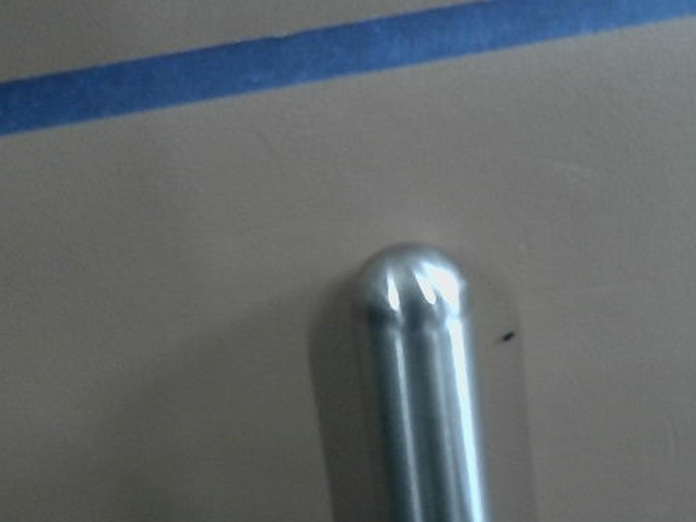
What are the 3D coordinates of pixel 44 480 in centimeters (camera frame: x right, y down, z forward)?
(-6.9, 5.0, 15.7)

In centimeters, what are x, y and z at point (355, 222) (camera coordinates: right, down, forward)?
(0.2, -0.8, 14.1)

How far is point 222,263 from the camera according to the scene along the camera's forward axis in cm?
14.3

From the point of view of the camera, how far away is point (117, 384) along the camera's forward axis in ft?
0.493

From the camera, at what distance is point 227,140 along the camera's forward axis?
13.5cm

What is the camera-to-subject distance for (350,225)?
0.462 ft

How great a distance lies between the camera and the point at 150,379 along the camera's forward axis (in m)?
0.150

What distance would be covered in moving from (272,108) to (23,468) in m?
0.100

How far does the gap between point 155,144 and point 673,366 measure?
12.6cm

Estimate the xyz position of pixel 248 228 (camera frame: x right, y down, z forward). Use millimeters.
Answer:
(-21, -7, 141)

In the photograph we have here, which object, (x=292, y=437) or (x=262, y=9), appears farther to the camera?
(x=292, y=437)

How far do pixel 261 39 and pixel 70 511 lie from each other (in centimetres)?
11.6

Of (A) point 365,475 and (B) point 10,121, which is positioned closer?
(B) point 10,121

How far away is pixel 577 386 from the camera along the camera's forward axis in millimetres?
153

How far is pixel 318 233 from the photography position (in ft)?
0.463

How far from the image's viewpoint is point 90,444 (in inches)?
6.07

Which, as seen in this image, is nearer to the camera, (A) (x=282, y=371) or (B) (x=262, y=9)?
(B) (x=262, y=9)

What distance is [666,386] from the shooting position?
0.153m

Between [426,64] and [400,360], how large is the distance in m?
0.060

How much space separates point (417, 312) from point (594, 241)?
4.5cm

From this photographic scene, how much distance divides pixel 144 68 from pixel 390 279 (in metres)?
0.064
